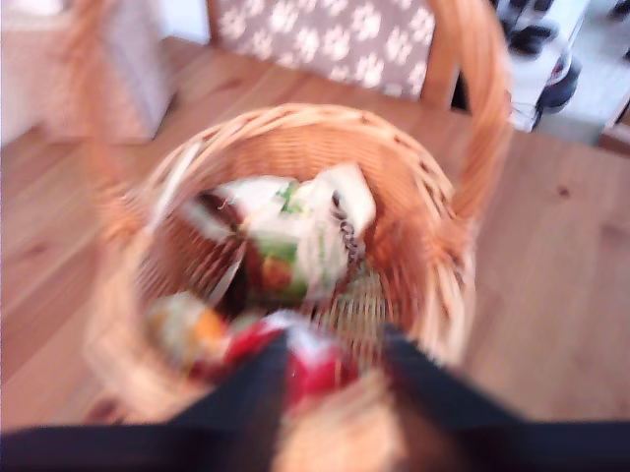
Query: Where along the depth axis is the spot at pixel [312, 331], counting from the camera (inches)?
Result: 7.8 in
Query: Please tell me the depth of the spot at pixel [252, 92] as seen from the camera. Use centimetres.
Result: 52.1 cm
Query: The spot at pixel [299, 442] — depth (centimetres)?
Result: 15.4 cm
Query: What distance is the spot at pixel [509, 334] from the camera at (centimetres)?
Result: 30.9 cm
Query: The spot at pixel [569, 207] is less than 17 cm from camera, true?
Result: no
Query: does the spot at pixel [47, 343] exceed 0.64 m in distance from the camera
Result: no
